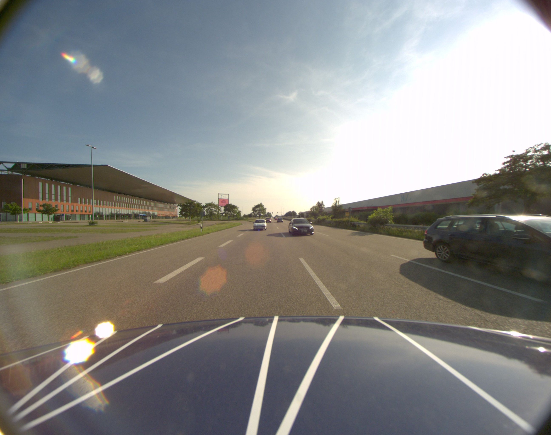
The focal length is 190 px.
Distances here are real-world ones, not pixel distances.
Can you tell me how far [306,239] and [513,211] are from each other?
5703cm

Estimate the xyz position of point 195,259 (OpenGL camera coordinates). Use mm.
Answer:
(-3370, -1677, -8076)

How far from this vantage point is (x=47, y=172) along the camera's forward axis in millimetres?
71851

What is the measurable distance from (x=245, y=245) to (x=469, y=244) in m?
9.77

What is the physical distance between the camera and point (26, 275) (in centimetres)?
565

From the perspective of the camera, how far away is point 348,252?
29.6ft

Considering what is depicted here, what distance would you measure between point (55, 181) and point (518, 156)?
132m

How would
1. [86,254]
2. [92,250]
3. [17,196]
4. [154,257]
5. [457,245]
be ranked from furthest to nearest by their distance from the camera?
1. [17,196]
2. [92,250]
3. [86,254]
4. [154,257]
5. [457,245]

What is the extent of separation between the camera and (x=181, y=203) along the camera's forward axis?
70.8 meters

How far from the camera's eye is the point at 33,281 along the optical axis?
552 cm

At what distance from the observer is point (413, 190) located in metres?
55.3

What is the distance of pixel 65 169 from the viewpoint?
71886 millimetres

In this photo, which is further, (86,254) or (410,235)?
(86,254)

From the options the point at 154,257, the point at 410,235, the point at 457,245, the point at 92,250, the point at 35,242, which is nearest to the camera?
the point at 457,245

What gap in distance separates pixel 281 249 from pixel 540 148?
3538 centimetres

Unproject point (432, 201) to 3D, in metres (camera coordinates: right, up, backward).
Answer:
(39.60, 4.58, -49.04)

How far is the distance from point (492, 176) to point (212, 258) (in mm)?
37018

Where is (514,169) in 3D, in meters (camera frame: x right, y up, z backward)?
(29.98, 6.30, -24.36)

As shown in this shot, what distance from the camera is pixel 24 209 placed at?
57425 millimetres

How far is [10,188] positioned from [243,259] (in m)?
108

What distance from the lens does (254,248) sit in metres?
10.6

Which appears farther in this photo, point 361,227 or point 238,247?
point 361,227

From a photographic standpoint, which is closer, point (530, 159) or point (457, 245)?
point (457, 245)
